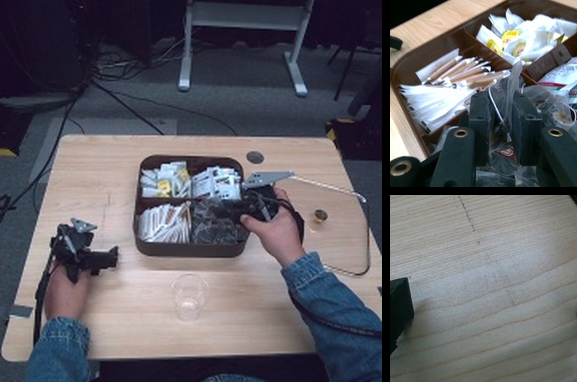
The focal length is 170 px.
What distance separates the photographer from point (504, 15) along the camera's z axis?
283mm

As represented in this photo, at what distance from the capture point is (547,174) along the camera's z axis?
7.0 cm

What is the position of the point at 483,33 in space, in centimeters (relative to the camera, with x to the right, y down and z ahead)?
(0.0, -9.2, 25.8)

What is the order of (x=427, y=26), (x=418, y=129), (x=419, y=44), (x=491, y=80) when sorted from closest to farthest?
(x=418, y=129), (x=491, y=80), (x=419, y=44), (x=427, y=26)

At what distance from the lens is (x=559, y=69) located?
217 millimetres

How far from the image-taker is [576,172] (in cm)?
5.1

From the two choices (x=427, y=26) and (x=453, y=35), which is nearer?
(x=453, y=35)

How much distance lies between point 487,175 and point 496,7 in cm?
24.8

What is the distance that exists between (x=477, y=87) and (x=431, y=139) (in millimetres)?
71

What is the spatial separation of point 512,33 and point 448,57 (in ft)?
0.32

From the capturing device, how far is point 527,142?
0.08 m

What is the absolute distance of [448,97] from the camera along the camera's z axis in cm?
18.5

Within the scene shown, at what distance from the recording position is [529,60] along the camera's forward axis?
0.21 m

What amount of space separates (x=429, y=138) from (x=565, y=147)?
0.423 feet

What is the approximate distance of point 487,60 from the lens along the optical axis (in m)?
0.23

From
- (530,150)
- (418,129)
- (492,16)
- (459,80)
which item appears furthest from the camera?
(492,16)

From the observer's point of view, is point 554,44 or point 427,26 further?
point 427,26

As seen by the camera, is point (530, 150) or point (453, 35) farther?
point (453, 35)

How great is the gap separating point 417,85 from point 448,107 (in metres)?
0.09

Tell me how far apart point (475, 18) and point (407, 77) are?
13.5 cm

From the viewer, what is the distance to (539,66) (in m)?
0.21

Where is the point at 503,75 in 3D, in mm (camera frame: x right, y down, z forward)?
(22, -20, 191)

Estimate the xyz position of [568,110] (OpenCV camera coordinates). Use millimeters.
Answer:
(76, 15, 152)
